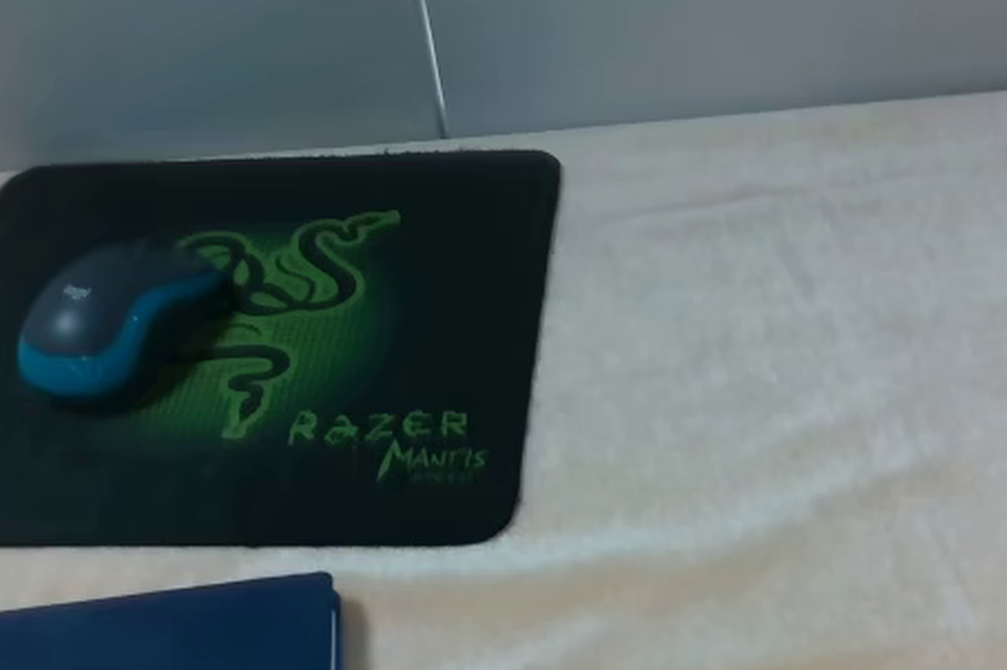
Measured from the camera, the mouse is 0.547 metres away.
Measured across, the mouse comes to 0.056 metres.
